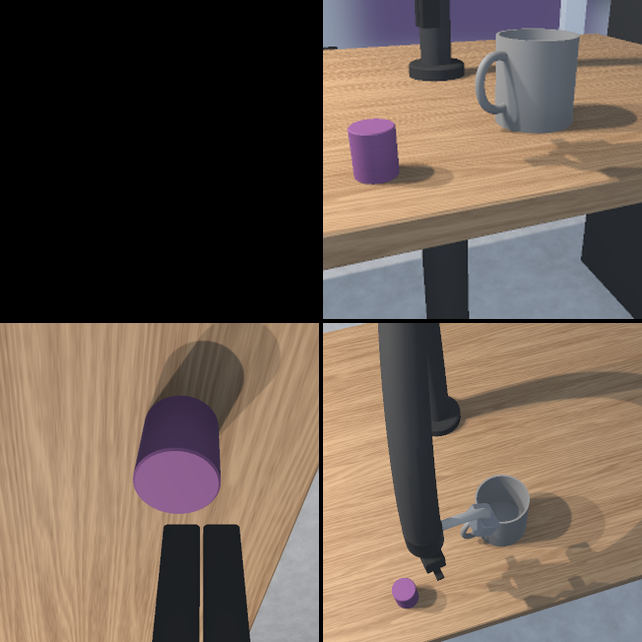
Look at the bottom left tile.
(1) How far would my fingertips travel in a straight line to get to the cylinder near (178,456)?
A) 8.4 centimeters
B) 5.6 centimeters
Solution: A
